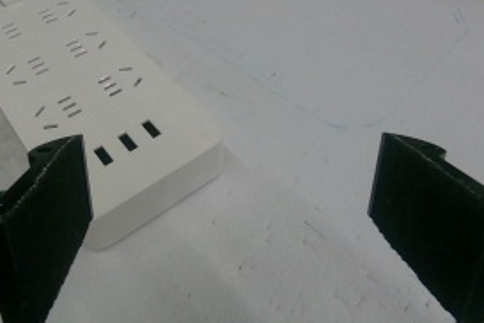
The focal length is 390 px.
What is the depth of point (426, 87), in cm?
25.2
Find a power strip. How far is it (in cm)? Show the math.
Pixel: (73, 80)
Endpoints: (15, 132), (142, 52)
Apparent size = sqrt((142 - 15)^2 + (132 - 52)^2) = 150 px
Actual size: about 8.5 cm
Depth = focal length * actual size / apparent size = 390 * 8.5 / 150 = 22.1 cm
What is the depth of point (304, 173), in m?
0.216
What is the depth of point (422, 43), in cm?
27.7
